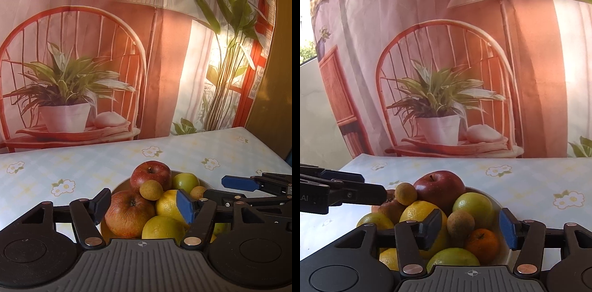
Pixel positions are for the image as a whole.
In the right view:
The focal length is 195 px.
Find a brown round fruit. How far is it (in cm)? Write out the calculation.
Position in the image: (460, 224)
Edge pixels: (449, 215), (469, 234)
Size in pixels = √((469 - 449)² + (234 - 215)²) = 28 px
Real size ≈ 2.6 cm
Distance from the camera = focal length × real size / size in pixels = 195 × 2.6 / 28 = 18.1 cm
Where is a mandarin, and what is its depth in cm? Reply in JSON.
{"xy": [482, 244], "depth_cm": 17.5}
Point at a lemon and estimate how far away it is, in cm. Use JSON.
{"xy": [419, 211], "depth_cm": 18.3}
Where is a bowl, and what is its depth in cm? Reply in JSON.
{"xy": [503, 256], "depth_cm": 17.0}
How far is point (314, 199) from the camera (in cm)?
9.3
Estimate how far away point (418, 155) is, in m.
0.597
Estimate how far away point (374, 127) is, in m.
0.603
